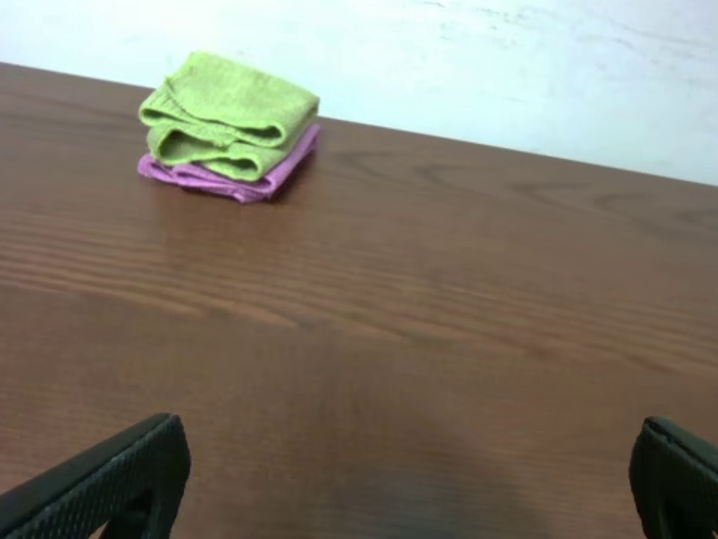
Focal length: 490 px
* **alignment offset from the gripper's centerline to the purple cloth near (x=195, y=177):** Left by 178 mm, down by 37 mm.
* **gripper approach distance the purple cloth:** 327 mm.
